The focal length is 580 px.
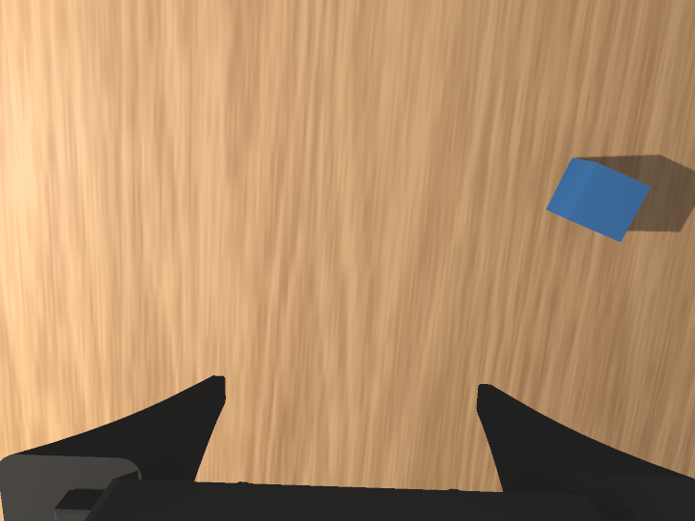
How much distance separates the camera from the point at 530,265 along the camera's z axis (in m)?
0.33

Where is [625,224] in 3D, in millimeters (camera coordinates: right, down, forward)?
(142, -18, 298)

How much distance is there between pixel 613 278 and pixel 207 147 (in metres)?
0.24

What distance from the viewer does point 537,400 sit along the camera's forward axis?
0.36 metres

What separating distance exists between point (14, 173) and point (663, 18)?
35.3 centimetres

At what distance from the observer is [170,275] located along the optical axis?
330mm

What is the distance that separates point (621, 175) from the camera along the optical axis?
0.29 m

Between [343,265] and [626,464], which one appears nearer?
[626,464]

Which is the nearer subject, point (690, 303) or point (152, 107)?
point (152, 107)

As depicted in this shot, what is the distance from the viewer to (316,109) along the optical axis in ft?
1.02

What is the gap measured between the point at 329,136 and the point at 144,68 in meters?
0.10

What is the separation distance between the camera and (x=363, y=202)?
323 millimetres

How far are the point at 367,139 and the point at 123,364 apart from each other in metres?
0.19

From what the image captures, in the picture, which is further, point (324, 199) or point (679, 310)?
point (679, 310)

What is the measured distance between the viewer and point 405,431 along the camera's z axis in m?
0.36

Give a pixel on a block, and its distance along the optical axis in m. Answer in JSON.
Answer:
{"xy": [597, 198], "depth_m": 0.294}

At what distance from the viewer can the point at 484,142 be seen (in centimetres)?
31.6

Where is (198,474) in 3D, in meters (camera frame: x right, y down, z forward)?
(-0.093, 0.133, 0.362)
